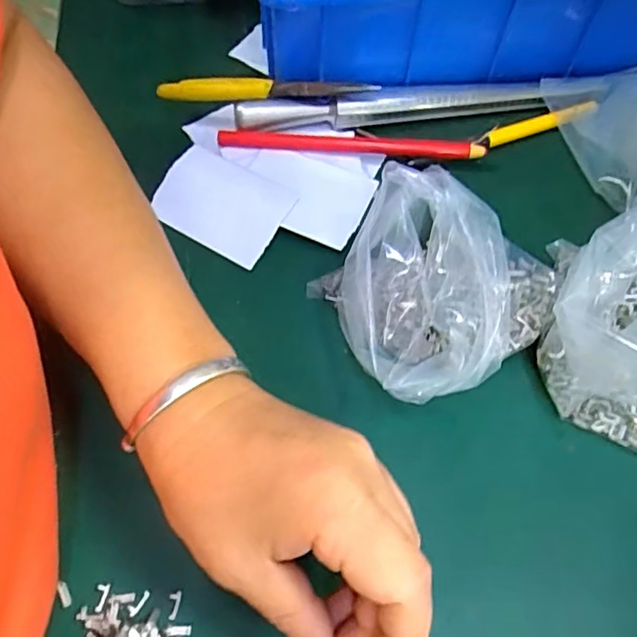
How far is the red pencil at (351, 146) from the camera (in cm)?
34.3
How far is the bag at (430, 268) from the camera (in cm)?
28.6
